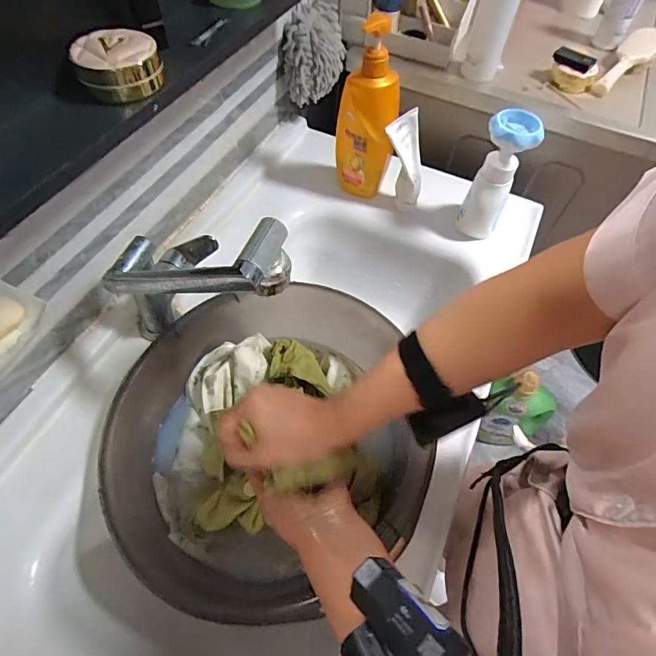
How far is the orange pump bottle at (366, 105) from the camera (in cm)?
66.2
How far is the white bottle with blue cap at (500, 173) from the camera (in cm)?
66.3
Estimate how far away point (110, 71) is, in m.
0.365
